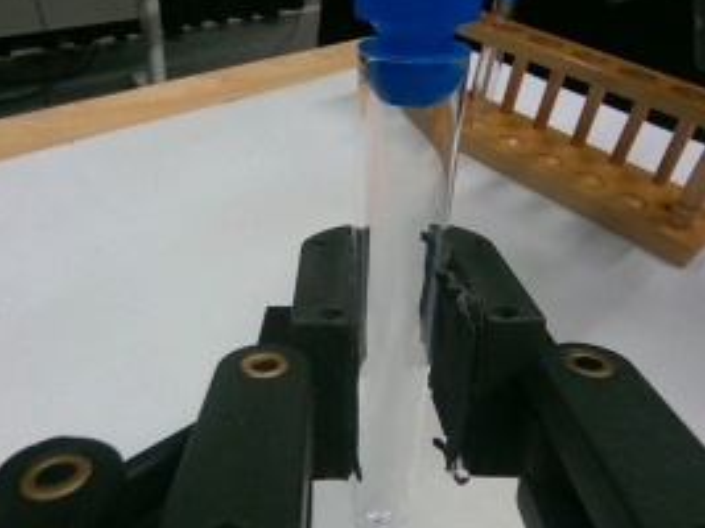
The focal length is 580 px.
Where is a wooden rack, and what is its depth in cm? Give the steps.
Position in the image: (661, 212)
Edges: (576, 209), (627, 62)
Size in pixels = sqrt((627 - 576)^2 + (209 - 62)^2) = 156 px
True size: about 9.0 cm
Distance from the camera = focal length * true size / size in pixels = 580 * 9.0 / 156 = 33.5 cm
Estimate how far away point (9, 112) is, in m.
1.66
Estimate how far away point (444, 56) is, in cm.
6.4
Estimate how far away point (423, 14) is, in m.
0.06
